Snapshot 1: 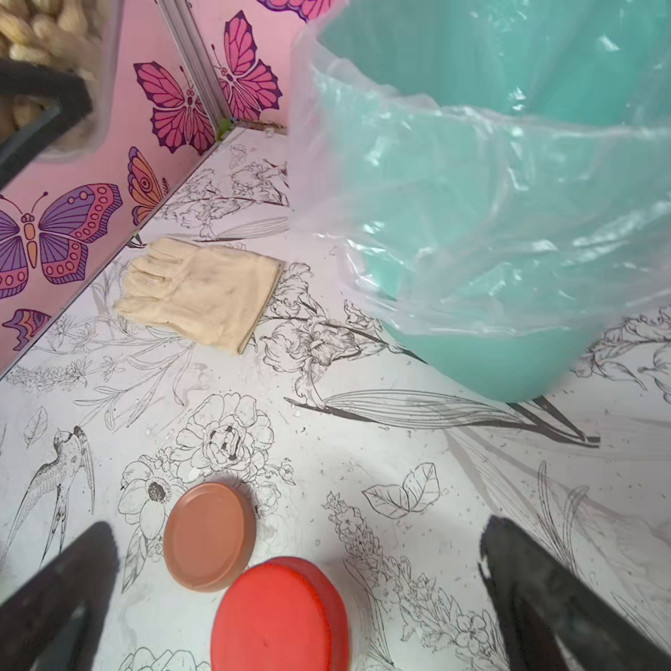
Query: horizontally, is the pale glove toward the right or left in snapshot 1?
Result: Left
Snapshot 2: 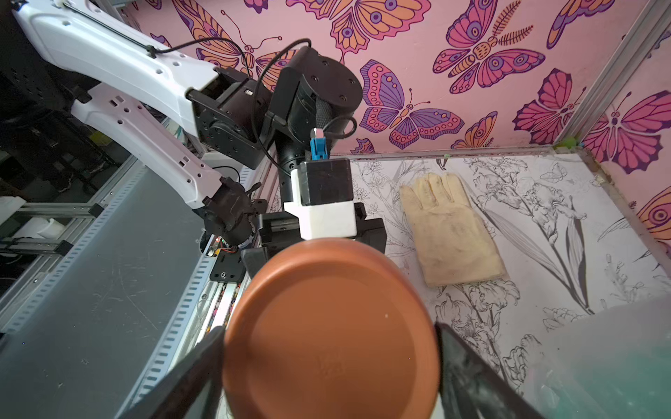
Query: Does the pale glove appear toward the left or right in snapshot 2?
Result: Right
